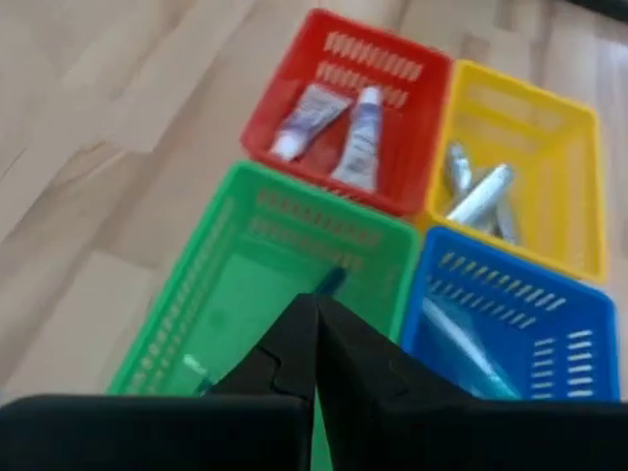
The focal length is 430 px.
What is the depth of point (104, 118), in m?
0.308
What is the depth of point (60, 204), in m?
0.271
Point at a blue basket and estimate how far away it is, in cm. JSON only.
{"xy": [540, 315], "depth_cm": 25.9}
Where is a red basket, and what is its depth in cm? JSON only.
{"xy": [346, 56], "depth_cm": 33.3}
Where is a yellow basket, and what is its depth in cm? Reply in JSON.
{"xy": [517, 126], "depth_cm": 33.4}
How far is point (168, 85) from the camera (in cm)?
33.2
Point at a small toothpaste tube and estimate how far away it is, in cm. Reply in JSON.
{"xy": [319, 106], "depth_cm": 32.7}
